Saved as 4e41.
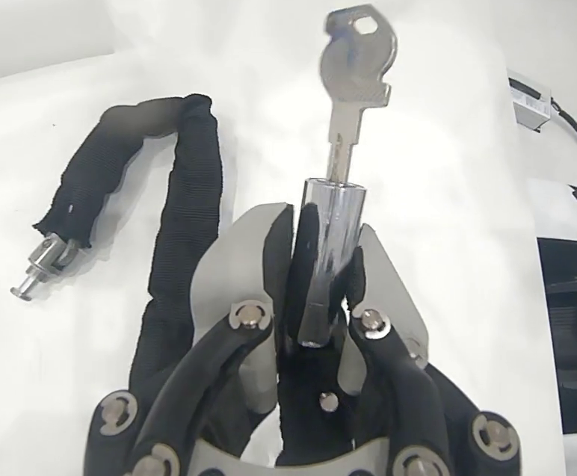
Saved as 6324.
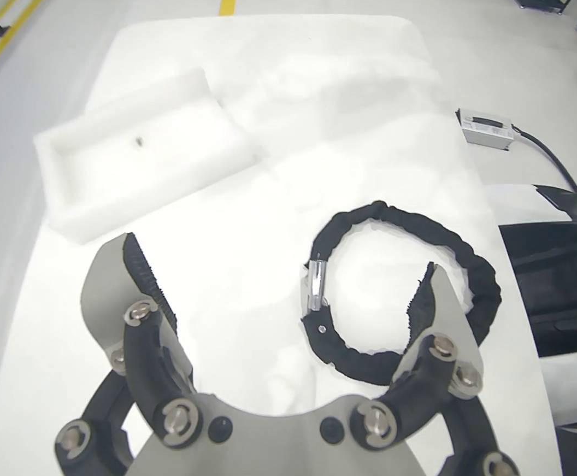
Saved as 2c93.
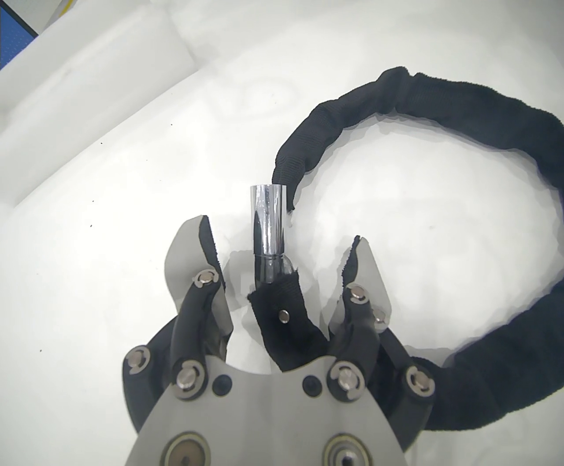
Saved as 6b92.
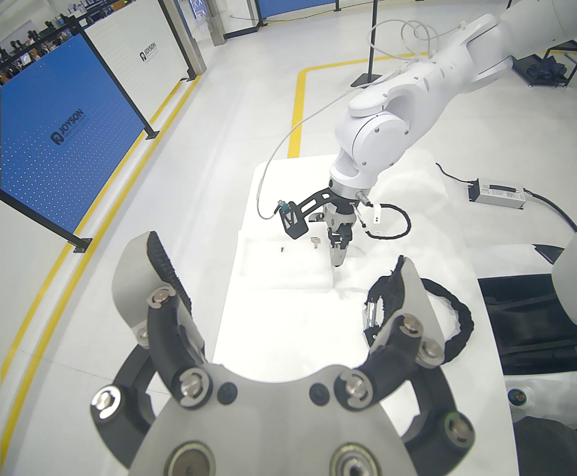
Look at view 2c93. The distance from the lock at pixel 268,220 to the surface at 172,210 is 92 mm.
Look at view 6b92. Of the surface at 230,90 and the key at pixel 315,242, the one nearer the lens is the key at pixel 315,242.
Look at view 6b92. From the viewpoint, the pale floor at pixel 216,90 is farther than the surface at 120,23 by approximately 869 mm.
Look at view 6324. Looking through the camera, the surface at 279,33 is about 491 mm away.
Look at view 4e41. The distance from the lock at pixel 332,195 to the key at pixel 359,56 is 37 mm.
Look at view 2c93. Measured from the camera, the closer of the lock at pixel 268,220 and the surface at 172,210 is the lock at pixel 268,220.
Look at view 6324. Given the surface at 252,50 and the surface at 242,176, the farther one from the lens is the surface at 252,50.
